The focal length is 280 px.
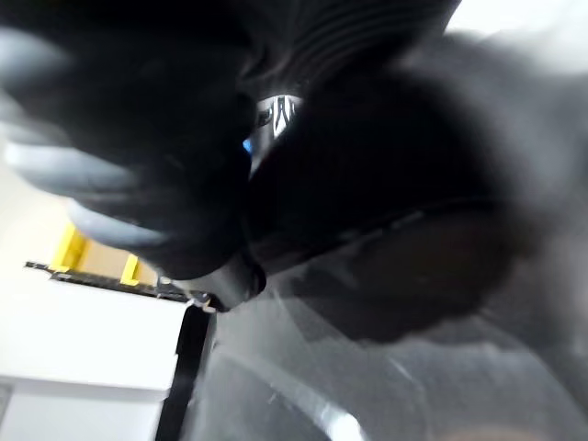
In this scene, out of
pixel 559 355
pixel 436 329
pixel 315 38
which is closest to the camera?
pixel 315 38

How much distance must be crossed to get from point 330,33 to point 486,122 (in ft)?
0.273

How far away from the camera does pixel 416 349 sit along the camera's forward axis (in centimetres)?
11.2

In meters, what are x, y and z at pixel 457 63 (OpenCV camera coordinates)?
(0.059, -0.058, 0.094)

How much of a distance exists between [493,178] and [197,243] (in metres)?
0.115

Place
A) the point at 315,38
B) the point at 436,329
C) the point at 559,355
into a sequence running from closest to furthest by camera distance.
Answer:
the point at 315,38
the point at 559,355
the point at 436,329

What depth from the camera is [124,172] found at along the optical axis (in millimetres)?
55

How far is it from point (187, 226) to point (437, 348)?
0.104 m

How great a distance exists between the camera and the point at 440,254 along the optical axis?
0.382 feet

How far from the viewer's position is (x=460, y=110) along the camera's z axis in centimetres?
10.7

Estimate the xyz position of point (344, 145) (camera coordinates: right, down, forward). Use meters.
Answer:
(0.020, -0.029, 0.094)

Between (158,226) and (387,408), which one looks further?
(387,408)

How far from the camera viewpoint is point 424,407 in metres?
0.100

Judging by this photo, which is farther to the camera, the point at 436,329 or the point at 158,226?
the point at 436,329

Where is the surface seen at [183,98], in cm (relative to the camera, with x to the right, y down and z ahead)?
(-1.7, -2.2, 4.7)

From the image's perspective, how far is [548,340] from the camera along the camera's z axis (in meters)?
0.092

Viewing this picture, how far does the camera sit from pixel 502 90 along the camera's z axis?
105 millimetres

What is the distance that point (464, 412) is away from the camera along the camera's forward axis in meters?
0.092

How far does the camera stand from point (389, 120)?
0.093 m

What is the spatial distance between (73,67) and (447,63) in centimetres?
10.3

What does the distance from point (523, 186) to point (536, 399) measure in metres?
0.073

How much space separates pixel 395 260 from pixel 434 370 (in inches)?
1.76

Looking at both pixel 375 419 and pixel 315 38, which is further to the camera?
pixel 375 419
